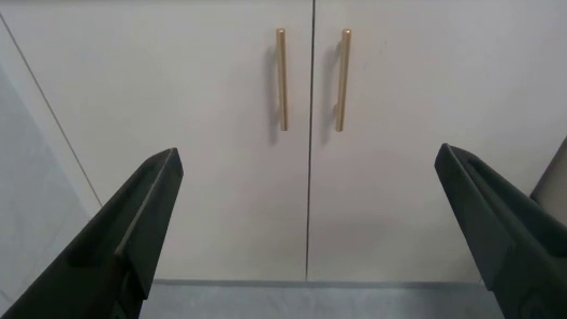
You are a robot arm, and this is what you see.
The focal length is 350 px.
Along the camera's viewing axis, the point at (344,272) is 78.2 cm out.
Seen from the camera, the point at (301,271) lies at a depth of 78.4 cm.
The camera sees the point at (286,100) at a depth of 46.6 cm.
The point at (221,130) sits 53.9 cm from the camera.
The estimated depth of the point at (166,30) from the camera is 44.4 cm.
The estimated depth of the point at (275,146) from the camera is 55.7 cm.
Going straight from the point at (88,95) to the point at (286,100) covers 29.0 cm.
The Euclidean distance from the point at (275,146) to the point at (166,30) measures 22.5 cm.
